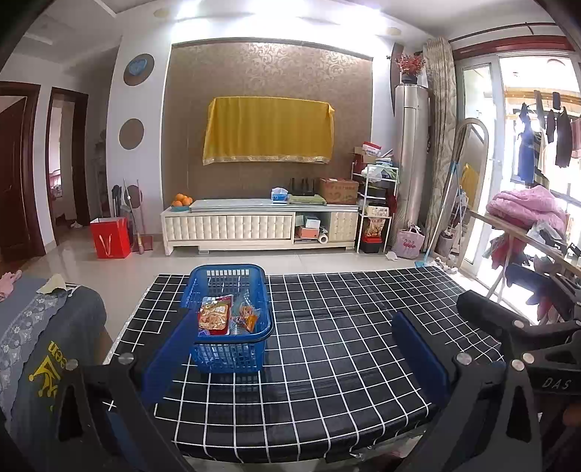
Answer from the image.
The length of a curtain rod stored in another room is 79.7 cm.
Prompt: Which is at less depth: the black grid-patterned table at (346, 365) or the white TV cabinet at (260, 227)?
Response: Should be the black grid-patterned table.

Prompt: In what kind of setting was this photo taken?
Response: A room inside a home

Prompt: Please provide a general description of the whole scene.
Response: A dark table with a pattern of light grid lines stands in the foreground, holding a blue basket with several packets inside, and black gripper parts are visible at the edges of the view. Behind it, a long white cabinet stands against a brown wall panel with a yellow cloth hanging on it. Clothes hang near the bright opening on the right, and doorways are visible on the left.

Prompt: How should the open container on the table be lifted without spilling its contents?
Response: Grip it firmly by its rim or sides and keep it level while raising it.

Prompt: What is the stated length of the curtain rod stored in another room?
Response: The stated length of the curtain rod is 79.7 cm.

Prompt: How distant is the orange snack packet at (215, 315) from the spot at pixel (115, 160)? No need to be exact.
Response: Around 2.2 m.

